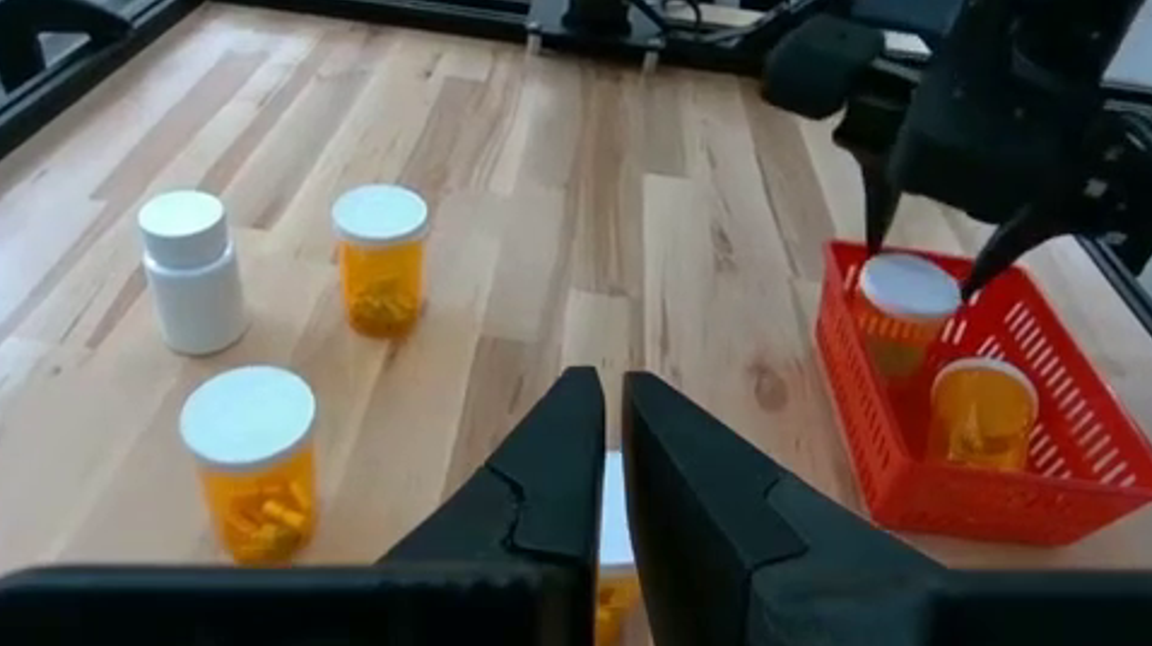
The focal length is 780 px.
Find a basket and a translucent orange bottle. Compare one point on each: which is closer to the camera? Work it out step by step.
Basket: pixel (1097, 476), depth ≈ 33.3 cm
Translucent orange bottle: pixel (379, 210), depth ≈ 37.7 cm
Depths: 33.3 < 37.7
Closer: basket
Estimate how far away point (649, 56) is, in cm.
70.2
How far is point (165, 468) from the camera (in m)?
0.325
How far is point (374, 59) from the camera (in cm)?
66.4
